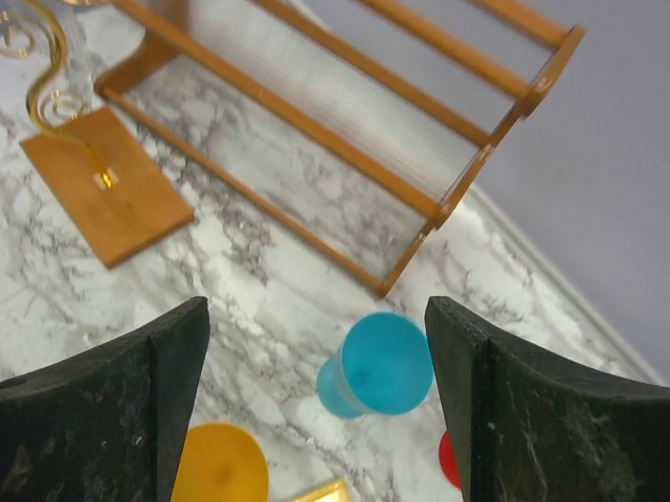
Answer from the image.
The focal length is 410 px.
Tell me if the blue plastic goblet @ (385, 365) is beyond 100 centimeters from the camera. no
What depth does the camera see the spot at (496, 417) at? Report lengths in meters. approx. 0.089 meters
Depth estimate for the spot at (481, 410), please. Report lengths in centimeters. approx. 9.7 centimeters
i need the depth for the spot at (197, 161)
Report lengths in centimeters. approx. 57.3 centimeters
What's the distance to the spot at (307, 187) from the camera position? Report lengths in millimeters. approx. 589 millimeters
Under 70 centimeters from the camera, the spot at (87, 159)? yes
